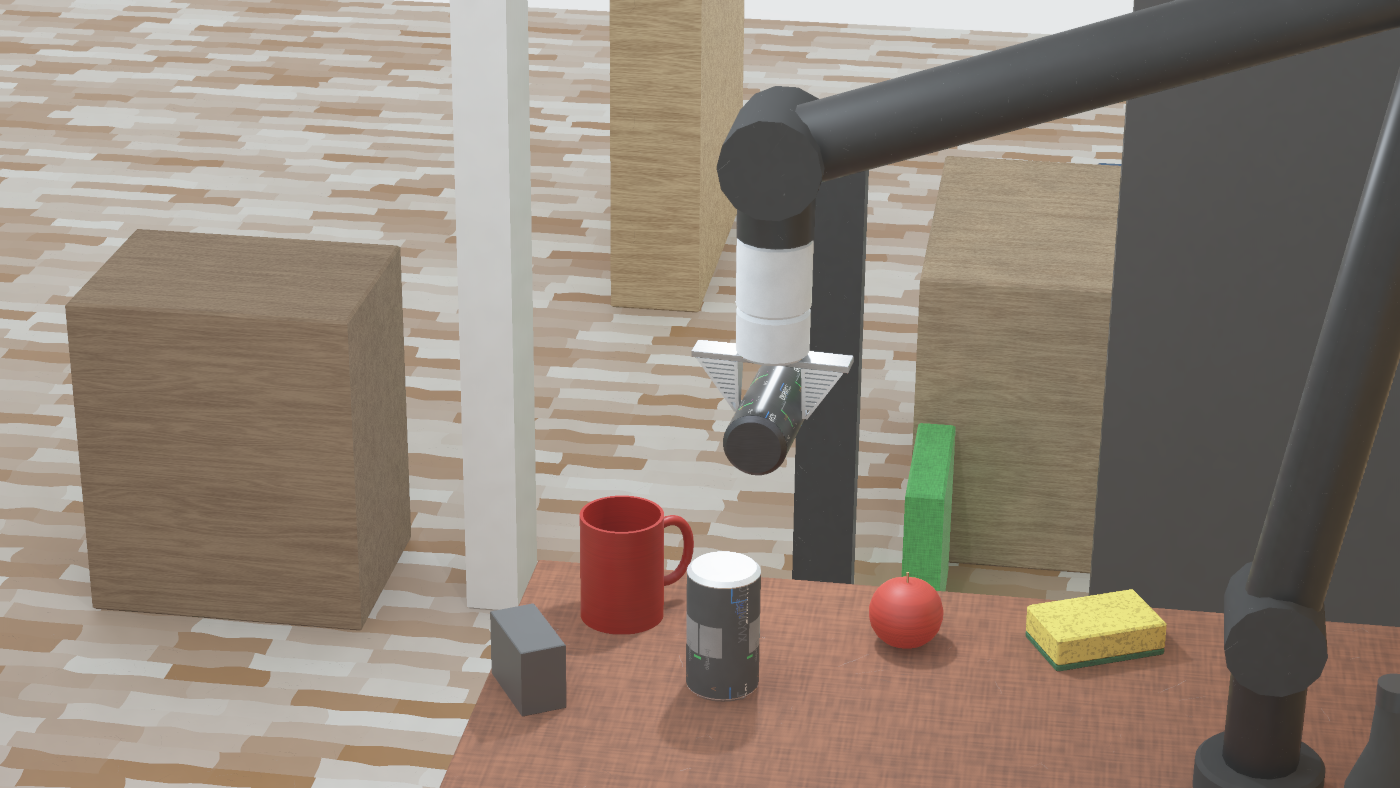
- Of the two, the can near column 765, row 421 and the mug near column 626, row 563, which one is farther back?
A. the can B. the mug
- B. the mug
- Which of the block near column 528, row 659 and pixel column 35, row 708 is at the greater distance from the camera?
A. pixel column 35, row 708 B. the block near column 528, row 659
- A. pixel column 35, row 708
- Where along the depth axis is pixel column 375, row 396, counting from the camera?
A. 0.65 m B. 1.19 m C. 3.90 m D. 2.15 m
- C. 3.90 m
